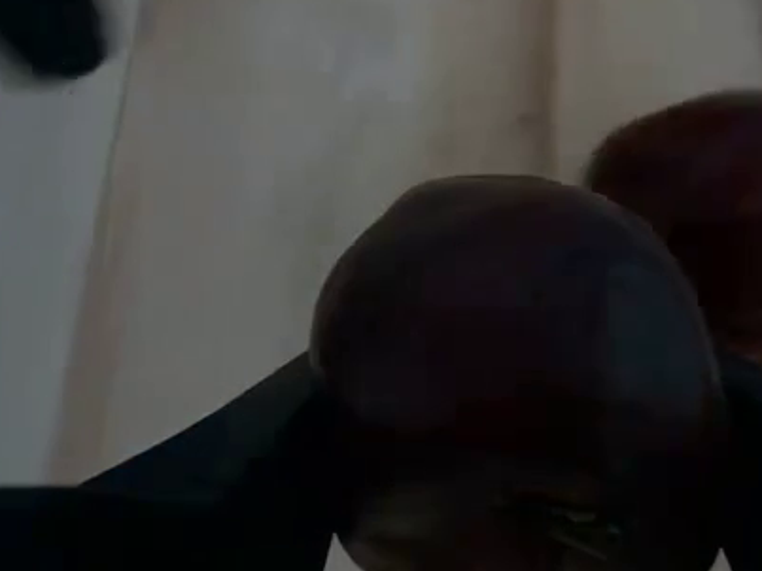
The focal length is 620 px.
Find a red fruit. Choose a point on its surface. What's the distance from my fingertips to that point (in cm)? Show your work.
Where the fingertips would meet: pixel (520, 362), depth ≈ 10.9 cm
Red fruit: pixel (534, 407), depth ≈ 6.9 cm
Ahead = object depth − fingertip depth = 6.9 − 10.9 = -4.0 cm
Right of the fingertips ≈ -0.2 cm
Down from the fingertips ≈ -0.2 cm
Total distance = √(ahead² + right² + down²) = √((-4.0)² + (-0.2)² + (-0.2)²) = 4.0 cm
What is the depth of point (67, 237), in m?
0.182
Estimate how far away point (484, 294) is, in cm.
7.2
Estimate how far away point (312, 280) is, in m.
0.180
